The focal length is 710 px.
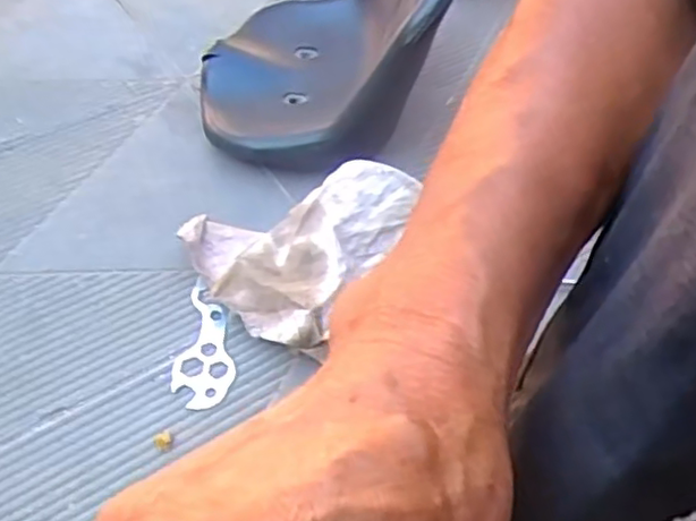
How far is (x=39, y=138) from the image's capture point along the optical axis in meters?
0.638

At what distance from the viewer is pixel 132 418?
49.2 cm

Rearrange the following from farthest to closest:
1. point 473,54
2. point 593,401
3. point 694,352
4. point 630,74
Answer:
point 473,54
point 630,74
point 593,401
point 694,352

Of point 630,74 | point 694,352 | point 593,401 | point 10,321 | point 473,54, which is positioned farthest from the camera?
point 473,54

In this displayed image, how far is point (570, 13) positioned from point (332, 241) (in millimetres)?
320

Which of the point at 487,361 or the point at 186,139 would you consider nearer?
the point at 487,361

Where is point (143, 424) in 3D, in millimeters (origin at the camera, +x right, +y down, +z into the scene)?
(-140, 112, 490)

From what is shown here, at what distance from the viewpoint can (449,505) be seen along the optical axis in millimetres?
136

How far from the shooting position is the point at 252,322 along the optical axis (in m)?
0.529

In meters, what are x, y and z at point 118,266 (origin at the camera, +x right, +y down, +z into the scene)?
(-0.182, 0.005, 0.567)

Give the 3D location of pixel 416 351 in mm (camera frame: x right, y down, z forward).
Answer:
(16, 21, 162)

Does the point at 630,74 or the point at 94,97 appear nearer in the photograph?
the point at 630,74

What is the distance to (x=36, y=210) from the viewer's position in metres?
0.591

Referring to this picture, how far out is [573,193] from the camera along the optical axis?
213mm

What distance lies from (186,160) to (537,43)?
459 millimetres

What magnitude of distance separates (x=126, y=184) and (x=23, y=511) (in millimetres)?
283

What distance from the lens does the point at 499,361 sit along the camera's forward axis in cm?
16.8

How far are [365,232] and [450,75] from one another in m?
0.284

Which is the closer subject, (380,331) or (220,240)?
(380,331)

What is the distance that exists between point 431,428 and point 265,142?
492 millimetres

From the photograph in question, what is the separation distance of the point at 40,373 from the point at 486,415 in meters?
0.429

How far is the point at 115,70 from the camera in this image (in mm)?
709

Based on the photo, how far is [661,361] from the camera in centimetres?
16.9
